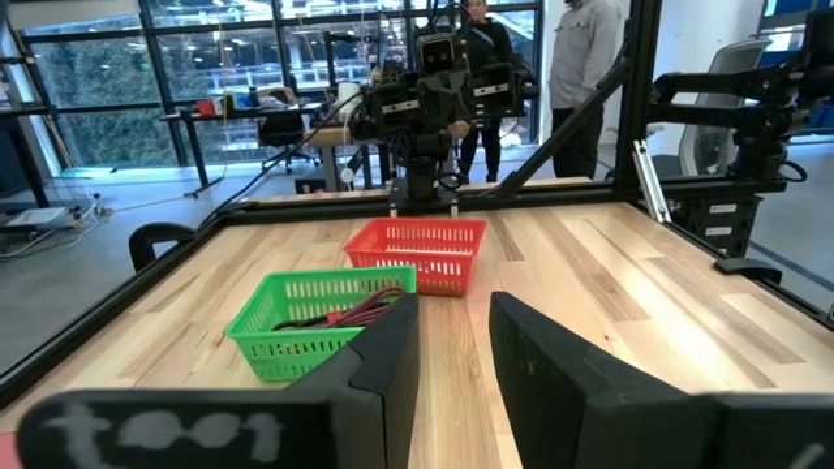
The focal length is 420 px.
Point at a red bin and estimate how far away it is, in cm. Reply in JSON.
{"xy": [447, 262], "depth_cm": 47.5}
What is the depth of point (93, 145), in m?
4.291
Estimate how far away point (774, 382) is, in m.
0.324
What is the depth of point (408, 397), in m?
0.081
